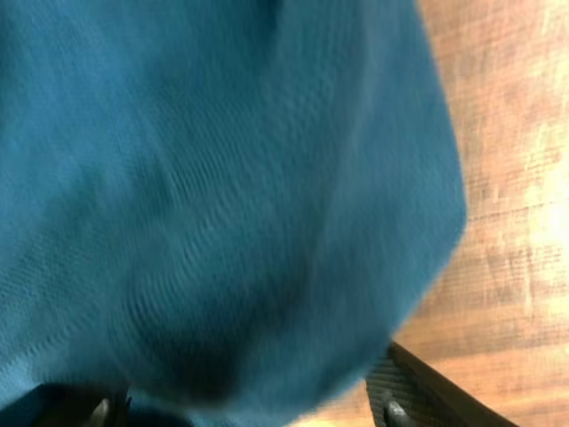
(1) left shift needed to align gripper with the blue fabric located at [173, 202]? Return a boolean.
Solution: true
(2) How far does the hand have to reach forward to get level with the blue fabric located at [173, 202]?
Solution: 0.6 centimetres
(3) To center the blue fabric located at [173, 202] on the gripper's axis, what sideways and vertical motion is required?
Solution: left by 1.8 centimetres, up by 3.8 centimetres
